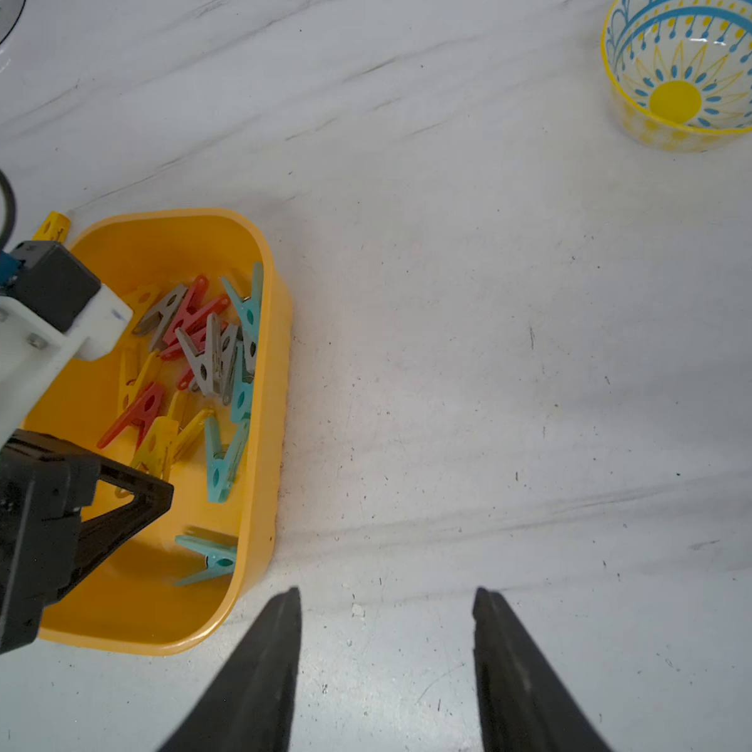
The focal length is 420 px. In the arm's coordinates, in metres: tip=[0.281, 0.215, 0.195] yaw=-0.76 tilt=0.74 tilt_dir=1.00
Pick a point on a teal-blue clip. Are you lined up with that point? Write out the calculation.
Teal-blue clip: pixel (220, 554)
Going straight down, the gripper lands at: (440, 540)
Error right in the picture ~ -0.144 m
Error up in the picture ~ -0.010 m
Picture right, in the arm's axes = (cos(yaw), sin(yaw)) = (cos(-0.76), sin(-0.76)) = (0.725, -0.689)
Picture up, in the arm's axes = (-sin(yaw), cos(yaw)) = (0.689, 0.725)
Move = error right * picture right + error up * picture up = -0.144 * (0.725, -0.689) + (-0.010) * (0.689, 0.725) = (-0.111, 0.092) m
New position = tip + move = (0.281, 0.215) + (-0.111, 0.092) = (0.170, 0.307) m
Length of the move = sqrt((-0.111)**2 + 0.092**2) = 0.144 m
Lined up (within 0.02 m)? 0.144 >= 0.02, so no
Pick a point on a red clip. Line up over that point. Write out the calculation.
Red clip: pixel (141, 413)
Going straight down, the gripper lands at: (440, 540)
Error right in the picture ~ -0.216 m
Error up in the picture ~ 0.079 m
Picture right, in the arm's axes = (cos(yaw), sin(yaw)) = (cos(-0.76), sin(-0.76)) = (0.725, -0.689)
Picture up, in the arm's axes = (-sin(yaw), cos(yaw)) = (0.689, 0.725)
Move = error right * picture right + error up * picture up = -0.216 * (0.725, -0.689) + 0.079 * (0.689, 0.725) = (-0.102, 0.206) m
New position = tip + move = (0.281, 0.215) + (-0.102, 0.206) = (0.179, 0.421) m
Length of the move = sqrt((-0.102)**2 + 0.206**2) = 0.230 m
Already lined up (within 0.02 m)? 0.230 >= 0.02, so no
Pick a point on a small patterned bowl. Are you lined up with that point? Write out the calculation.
Small patterned bowl: pixel (713, 66)
Going straight down, the gripper lands at: (440, 540)
Error right in the picture ~ 0.197 m
Error up in the picture ~ 0.295 m
Picture right, in the arm's axes = (cos(yaw), sin(yaw)) = (cos(-0.76), sin(-0.76)) = (0.725, -0.689)
Picture up, in the arm's axes = (-sin(yaw), cos(yaw)) = (0.689, 0.725)
Move = error right * picture right + error up * picture up = 0.197 * (0.725, -0.689) + 0.295 * (0.689, 0.725) = (0.346, 0.078) m
New position = tip + move = (0.281, 0.215) + (0.346, 0.078) = (0.627, 0.293) m
Length of the move = sqrt(0.346**2 + 0.078**2) = 0.355 m
Lined up (within 0.02 m)? 0.355 >= 0.02, so no
